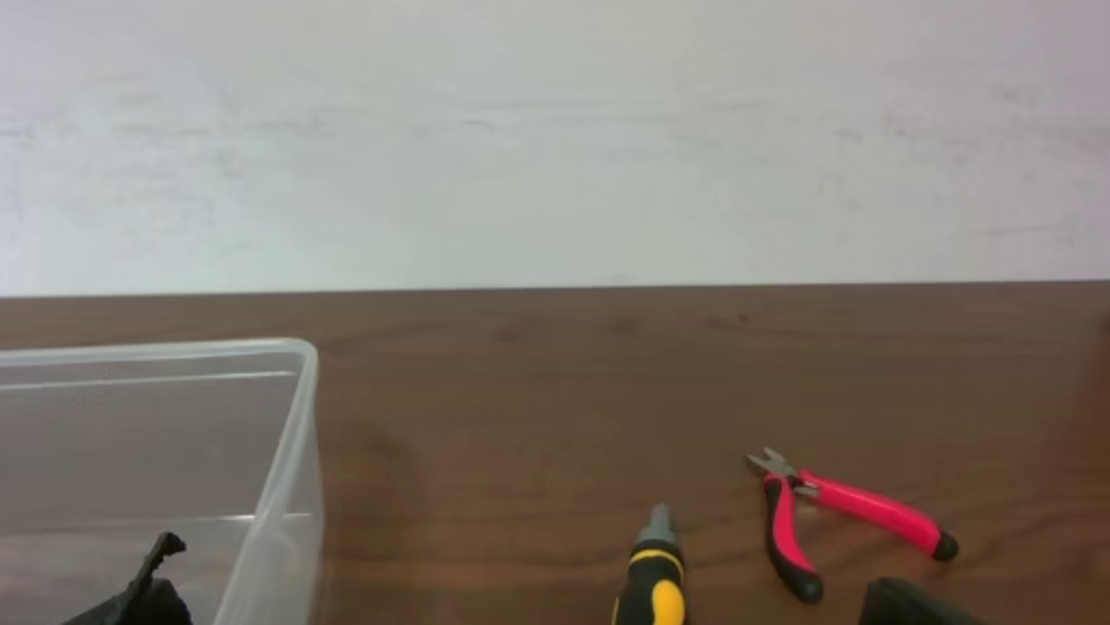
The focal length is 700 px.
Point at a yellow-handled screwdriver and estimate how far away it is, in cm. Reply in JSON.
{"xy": [649, 606], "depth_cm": 27.3}
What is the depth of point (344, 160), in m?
0.550
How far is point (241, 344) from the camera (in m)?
0.306
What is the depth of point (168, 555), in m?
0.337
